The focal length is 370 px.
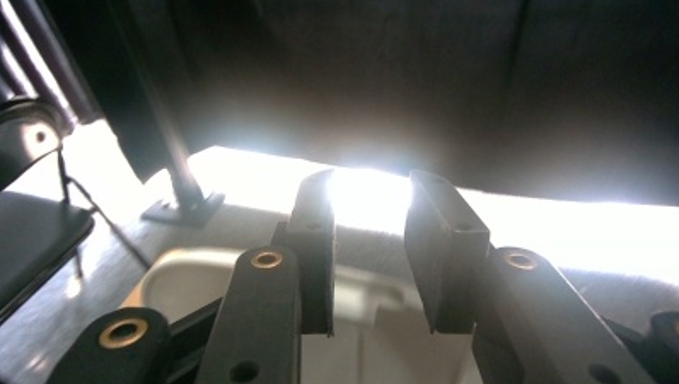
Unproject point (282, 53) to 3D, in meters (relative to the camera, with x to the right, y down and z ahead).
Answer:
(-0.183, -0.442, 1.181)

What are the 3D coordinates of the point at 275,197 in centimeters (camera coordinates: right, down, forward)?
(-26.1, 2.1, 151.4)

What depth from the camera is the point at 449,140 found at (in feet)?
3.941

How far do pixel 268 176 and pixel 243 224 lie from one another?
291 mm

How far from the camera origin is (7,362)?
1.085 m

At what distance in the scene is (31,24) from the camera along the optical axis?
5.856 feet

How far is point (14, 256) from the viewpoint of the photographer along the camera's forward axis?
82.7 cm

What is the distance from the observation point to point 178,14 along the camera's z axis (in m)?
1.201

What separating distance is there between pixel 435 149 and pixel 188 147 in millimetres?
940

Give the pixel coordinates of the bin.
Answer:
[198, 280]

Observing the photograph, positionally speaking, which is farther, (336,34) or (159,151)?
(159,151)

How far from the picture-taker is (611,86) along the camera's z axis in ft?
3.176

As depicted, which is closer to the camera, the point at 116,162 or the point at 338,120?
the point at 338,120

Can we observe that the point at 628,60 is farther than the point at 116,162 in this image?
No

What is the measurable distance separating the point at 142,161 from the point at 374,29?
0.990m

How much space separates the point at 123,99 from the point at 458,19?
107.9 cm

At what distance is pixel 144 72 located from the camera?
119.1 centimetres

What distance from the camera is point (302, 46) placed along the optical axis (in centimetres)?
114.6
